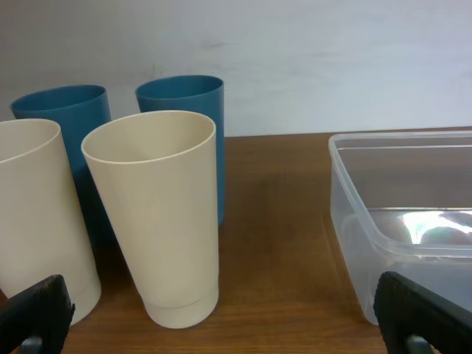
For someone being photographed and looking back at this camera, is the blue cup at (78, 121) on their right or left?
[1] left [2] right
[2] right
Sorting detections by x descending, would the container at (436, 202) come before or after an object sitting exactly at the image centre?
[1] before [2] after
[1] before
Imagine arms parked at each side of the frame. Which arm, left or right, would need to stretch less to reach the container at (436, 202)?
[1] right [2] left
[1] right
